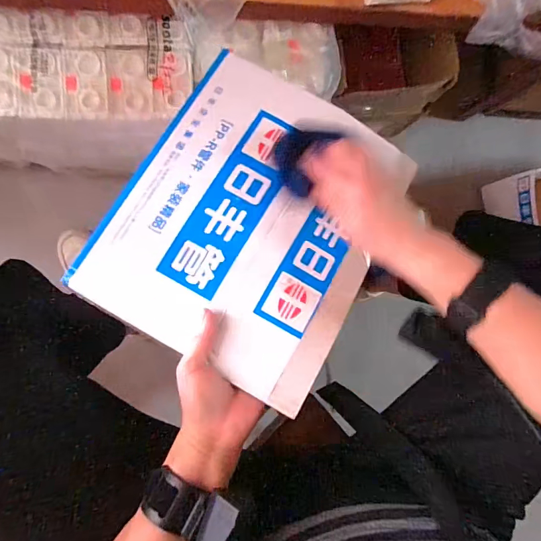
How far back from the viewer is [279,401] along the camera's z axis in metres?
0.34

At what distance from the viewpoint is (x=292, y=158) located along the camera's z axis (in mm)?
395

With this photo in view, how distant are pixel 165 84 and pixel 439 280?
391 millimetres

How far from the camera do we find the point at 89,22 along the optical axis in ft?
1.55

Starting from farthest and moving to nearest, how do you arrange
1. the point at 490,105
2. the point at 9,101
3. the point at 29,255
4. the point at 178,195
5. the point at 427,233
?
the point at 490,105
the point at 29,255
the point at 9,101
the point at 178,195
the point at 427,233

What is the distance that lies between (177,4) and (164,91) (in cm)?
9.9

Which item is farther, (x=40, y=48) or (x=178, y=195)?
(x=40, y=48)

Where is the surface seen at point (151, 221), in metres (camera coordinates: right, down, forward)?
(-0.113, -0.046, 0.376)

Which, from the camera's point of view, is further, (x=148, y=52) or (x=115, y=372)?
(x=115, y=372)

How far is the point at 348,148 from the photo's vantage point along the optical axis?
1.233 ft

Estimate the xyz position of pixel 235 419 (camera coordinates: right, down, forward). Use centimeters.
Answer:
(-2.9, 12.2, 32.5)

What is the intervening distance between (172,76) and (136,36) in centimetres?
6.3

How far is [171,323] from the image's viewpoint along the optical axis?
351 millimetres

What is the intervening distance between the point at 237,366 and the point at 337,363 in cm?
48.3

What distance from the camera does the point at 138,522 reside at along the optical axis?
30.4cm

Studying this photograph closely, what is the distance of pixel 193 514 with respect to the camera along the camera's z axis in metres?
0.30

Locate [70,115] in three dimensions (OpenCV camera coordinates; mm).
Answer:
(-239, -185, 472)

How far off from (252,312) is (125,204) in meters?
0.16

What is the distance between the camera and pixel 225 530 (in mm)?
280

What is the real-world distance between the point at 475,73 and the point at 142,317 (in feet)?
2.58

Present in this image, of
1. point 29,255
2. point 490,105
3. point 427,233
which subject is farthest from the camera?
point 490,105

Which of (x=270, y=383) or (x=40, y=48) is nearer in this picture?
(x=270, y=383)

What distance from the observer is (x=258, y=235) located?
37.5 centimetres
